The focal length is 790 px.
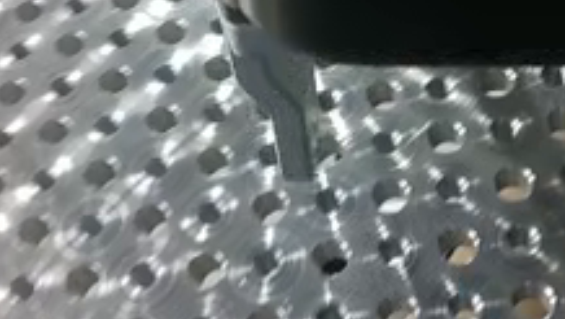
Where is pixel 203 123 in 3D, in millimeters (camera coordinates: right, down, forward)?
(-20, -9, 203)

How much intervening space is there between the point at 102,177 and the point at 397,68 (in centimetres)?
7.8

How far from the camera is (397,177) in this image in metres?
0.182

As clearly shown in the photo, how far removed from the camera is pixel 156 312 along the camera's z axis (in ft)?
0.595

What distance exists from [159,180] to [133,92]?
2.9 centimetres

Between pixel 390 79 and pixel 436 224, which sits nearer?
pixel 436 224

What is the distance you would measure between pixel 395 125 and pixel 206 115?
49mm

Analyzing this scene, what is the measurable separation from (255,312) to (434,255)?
0.041m

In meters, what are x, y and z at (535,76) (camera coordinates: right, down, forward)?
(0.061, -0.020, 0.186)

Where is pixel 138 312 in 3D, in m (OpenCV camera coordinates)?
(-0.031, 0.034, 0.182)

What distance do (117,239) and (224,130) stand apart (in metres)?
0.036

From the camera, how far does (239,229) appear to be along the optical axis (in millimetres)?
186

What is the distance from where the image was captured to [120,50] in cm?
22.2

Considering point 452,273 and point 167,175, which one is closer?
point 452,273

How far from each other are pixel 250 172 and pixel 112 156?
0.120 ft

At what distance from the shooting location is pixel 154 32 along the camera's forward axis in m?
0.223

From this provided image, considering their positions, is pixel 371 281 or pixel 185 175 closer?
pixel 371 281

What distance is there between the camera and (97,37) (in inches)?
8.91

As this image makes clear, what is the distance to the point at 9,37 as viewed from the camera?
9.21 inches

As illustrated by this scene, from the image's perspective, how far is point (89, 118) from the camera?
213mm

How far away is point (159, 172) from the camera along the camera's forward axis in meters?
0.199
